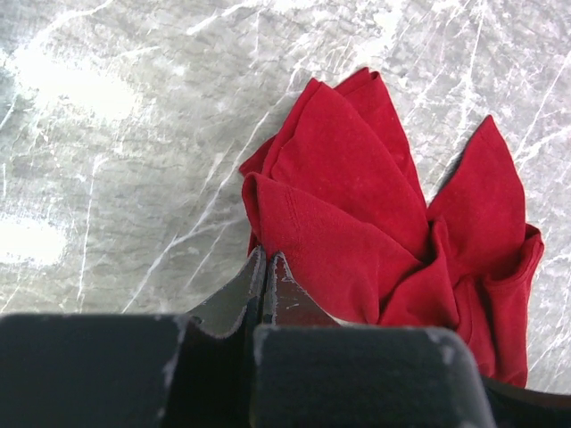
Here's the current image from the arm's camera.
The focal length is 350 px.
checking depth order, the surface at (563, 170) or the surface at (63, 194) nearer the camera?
surface at (63, 194)
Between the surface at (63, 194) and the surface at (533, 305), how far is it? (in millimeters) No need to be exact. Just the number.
591
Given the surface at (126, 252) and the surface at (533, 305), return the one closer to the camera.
surface at (126, 252)
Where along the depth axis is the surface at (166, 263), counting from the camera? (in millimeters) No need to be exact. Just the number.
261
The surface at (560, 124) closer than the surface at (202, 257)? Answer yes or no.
no
